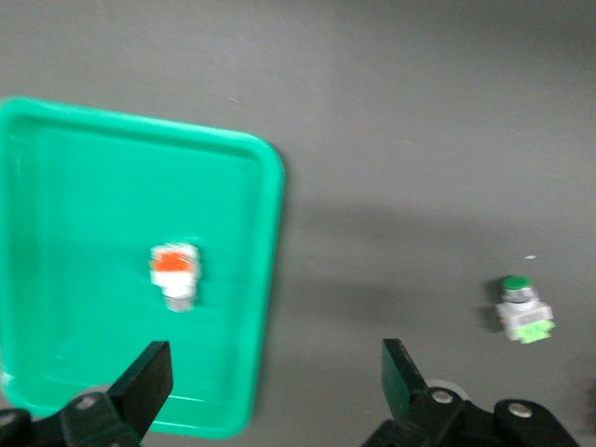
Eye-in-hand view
Tell me the distance from the viewpoint to the orange block at (175, 272). Don't use digits.

Thirty-four centimetres

What's the distance from my viewpoint to the point at (427, 36)? Don't use digits.

Thirty-two centimetres

Guess how far the point at (322, 120) is from the lens. Don't use digits.

Thirty-four centimetres

What's the distance from my viewpoint to the point at (52, 196)? Don't use digits.

Thirty-five centimetres

How far is the point at (264, 41) away from the orange block at (175, 272)? Don't use digits.

Twenty-three centimetres

How far is the point at (322, 120) away from the point at (52, 196)? Don't use digits.

Twenty-eight centimetres

Depth to the point at (112, 322), please. Don't use digits.

Thirty-nine centimetres

